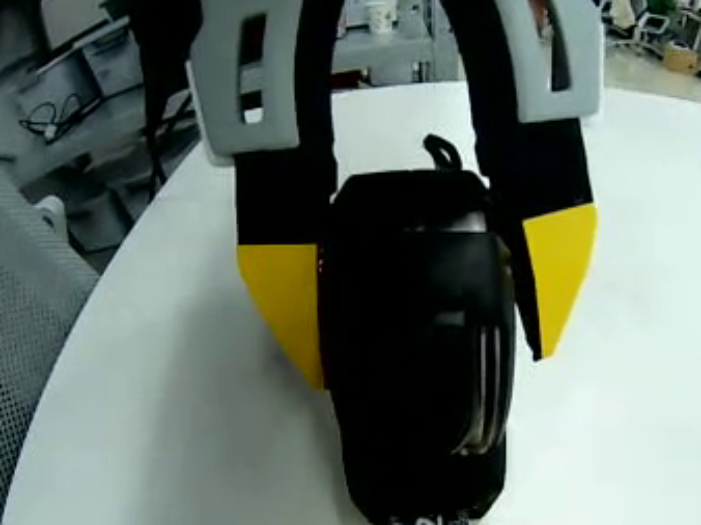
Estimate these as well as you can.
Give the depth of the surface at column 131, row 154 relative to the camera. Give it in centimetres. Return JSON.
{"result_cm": 146.0}

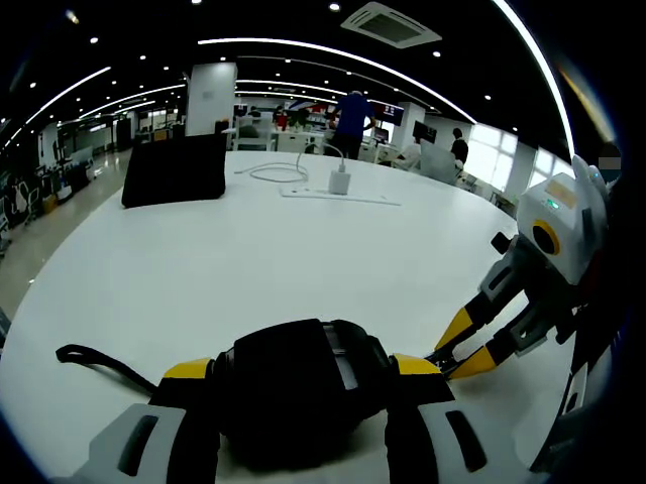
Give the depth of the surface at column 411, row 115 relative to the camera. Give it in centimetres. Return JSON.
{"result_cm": 491.4}

